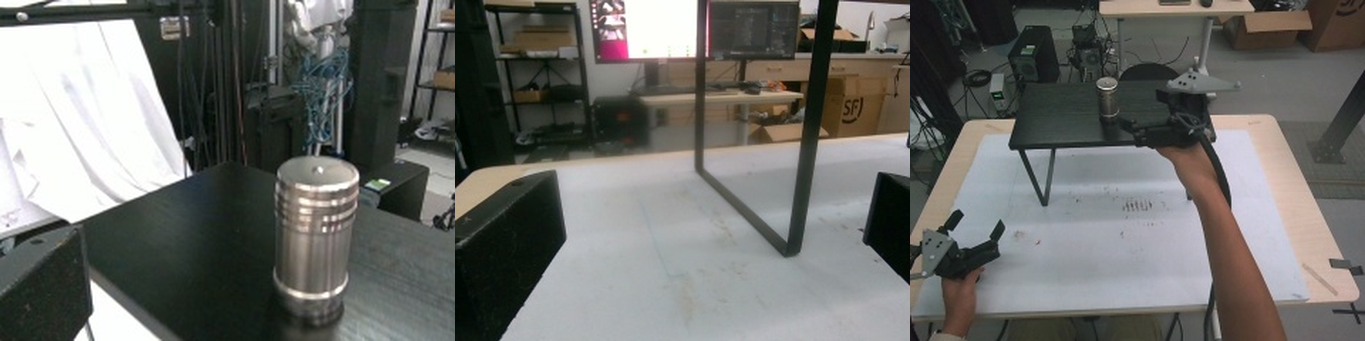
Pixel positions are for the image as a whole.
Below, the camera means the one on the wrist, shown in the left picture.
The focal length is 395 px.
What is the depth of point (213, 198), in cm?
35.0
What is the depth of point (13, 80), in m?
1.509
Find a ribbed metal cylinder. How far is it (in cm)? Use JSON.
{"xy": [316, 238], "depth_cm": 19.3}
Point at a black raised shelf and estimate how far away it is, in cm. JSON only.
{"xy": [216, 245], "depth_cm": 28.4}
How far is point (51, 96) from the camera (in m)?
1.627
